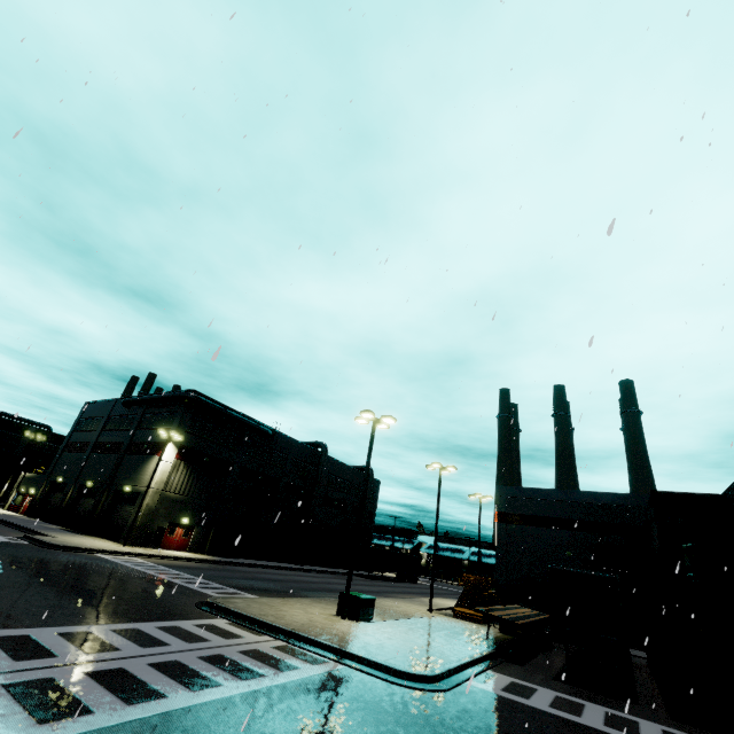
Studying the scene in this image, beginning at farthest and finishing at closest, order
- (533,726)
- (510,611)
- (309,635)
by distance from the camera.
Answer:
(510,611) → (309,635) → (533,726)

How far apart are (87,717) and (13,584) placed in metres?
11.5

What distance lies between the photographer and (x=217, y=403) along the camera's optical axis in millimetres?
40688

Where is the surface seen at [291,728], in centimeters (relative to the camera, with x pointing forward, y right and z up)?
(701, -144, -691)

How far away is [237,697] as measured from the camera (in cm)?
788

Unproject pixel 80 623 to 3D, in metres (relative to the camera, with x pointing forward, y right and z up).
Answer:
(10.75, -8.38, -7.51)

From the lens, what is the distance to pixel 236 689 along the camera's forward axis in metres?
8.25

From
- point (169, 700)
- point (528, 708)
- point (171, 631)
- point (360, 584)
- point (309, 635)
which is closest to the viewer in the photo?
point (169, 700)

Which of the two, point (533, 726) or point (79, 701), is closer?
point (79, 701)

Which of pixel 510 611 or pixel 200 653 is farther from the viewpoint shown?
pixel 510 611

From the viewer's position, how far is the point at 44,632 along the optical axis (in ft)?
31.3

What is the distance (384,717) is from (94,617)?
31.2 ft

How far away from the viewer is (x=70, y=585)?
15.1m

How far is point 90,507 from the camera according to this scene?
3869 cm

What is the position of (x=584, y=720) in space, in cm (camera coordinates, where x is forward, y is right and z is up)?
(1039, 615, -1002)

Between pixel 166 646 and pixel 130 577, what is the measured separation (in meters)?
11.9

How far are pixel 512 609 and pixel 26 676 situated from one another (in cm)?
2204

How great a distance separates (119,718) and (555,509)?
35276 mm

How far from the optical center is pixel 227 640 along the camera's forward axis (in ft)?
38.3

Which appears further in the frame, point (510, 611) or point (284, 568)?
point (284, 568)

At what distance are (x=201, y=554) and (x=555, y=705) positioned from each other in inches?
1376

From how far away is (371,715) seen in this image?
8.23 m

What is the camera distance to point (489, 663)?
14.8 meters
